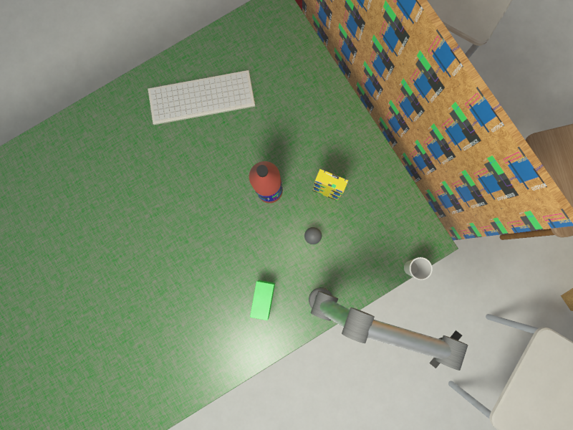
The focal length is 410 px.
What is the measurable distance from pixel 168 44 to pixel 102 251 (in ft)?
4.493

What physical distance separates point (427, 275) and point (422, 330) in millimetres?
923

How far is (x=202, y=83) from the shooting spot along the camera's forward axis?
140.4 cm

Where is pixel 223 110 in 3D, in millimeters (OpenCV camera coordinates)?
(-218, -361, 1395)

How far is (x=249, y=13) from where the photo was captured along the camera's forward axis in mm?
1446

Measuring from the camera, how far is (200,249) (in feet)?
4.457

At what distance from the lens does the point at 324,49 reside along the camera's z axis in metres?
1.424

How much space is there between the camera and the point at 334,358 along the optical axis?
202.4 cm

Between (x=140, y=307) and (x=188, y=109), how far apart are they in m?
0.688

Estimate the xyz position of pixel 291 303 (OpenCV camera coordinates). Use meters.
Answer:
(0.015, 0.291, 1.332)

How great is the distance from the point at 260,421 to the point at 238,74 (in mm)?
1620

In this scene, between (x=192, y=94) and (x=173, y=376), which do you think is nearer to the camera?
(x=173, y=376)

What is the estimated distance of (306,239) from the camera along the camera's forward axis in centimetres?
130.8

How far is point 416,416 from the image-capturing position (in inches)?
78.16

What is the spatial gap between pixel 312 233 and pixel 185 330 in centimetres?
52.3

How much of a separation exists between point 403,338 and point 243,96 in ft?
3.044

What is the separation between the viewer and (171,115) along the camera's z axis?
4.574 ft

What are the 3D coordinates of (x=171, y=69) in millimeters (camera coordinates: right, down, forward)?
(-406, -515, 1430)

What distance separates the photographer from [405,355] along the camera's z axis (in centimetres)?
201.7

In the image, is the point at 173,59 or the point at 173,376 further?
the point at 173,59
